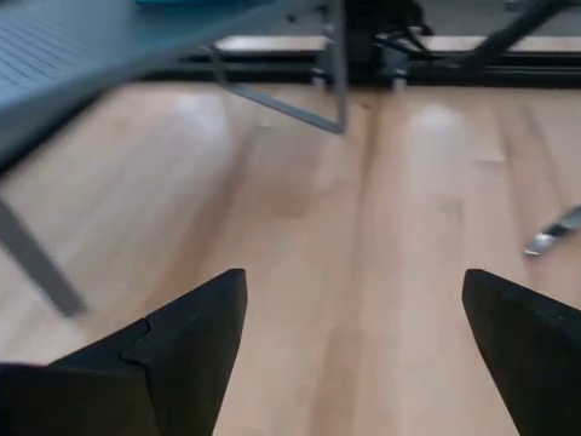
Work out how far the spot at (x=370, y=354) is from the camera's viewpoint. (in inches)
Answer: 9.6 in.
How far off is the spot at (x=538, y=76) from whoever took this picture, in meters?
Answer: 0.462 m.
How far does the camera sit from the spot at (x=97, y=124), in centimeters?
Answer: 51.6 cm.
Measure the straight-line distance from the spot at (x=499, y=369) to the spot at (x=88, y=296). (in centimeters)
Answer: 29.8 cm.
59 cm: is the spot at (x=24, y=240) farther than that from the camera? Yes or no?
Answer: No.
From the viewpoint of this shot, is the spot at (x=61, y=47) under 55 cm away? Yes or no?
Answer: Yes.
